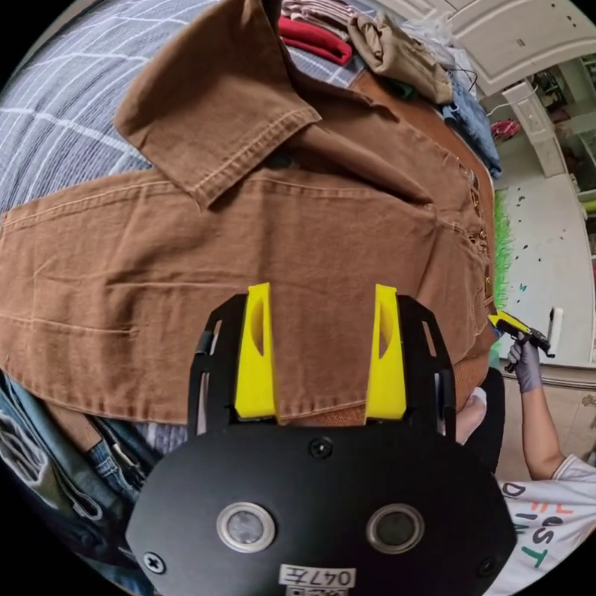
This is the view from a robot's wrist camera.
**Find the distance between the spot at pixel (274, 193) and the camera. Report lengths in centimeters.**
50.1 cm

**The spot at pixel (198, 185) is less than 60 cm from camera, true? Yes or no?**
yes

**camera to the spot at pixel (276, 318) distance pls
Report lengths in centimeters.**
48.3 cm

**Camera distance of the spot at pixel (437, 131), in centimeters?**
85.2 cm

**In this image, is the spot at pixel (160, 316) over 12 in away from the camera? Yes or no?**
yes

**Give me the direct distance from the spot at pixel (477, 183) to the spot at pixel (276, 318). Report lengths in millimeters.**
1592 mm

